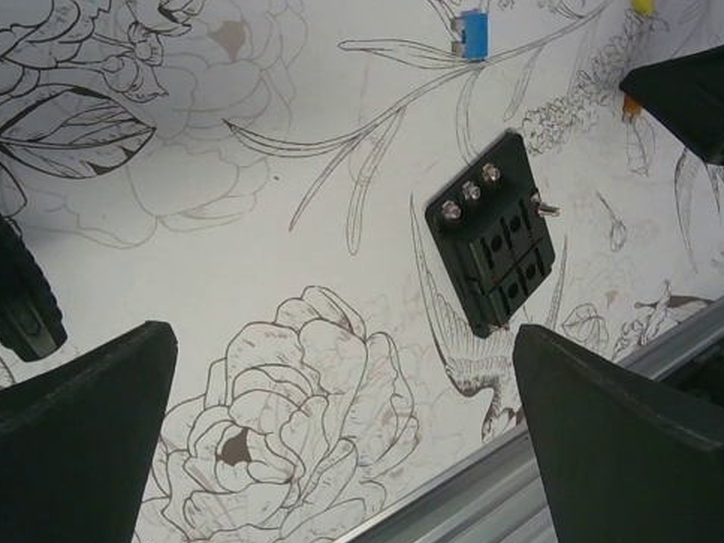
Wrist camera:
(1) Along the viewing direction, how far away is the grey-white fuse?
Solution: Not in view
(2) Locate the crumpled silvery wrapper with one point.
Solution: Not in the image
(3) How much is the distance from point (373, 418) to the blue fuse at (471, 33)?
Solution: 7.1 inches
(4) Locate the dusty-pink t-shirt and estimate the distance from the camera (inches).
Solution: No dusty-pink t-shirt in view
